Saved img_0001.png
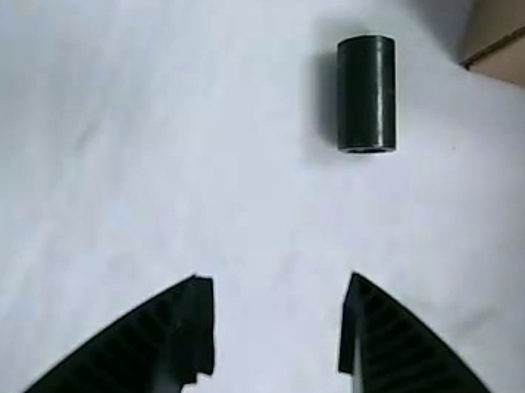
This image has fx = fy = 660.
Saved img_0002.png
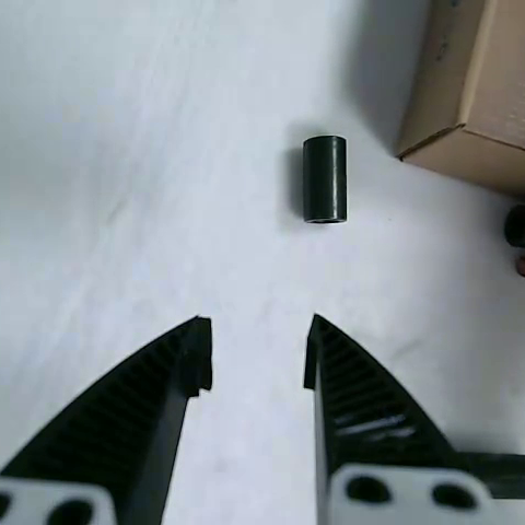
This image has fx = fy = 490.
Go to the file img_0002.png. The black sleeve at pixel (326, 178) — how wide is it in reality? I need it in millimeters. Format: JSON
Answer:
{"answer_mm": 18}
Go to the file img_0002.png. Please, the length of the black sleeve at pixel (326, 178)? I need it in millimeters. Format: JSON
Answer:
{"answer_mm": 37}
